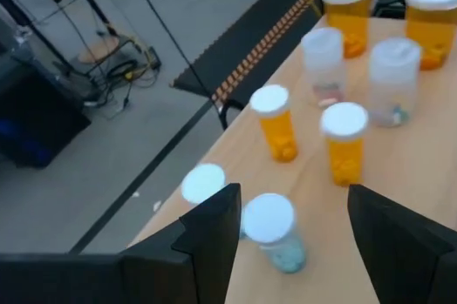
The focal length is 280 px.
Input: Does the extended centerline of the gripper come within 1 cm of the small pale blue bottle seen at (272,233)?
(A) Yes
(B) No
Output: B
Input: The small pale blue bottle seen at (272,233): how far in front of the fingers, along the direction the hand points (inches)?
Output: 0.6 in.
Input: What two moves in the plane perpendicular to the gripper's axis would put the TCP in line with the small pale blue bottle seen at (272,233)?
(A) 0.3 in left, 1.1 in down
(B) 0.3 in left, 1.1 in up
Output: A
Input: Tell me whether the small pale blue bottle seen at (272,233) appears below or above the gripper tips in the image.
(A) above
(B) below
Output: B
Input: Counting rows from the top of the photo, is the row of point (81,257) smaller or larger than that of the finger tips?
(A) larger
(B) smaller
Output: A
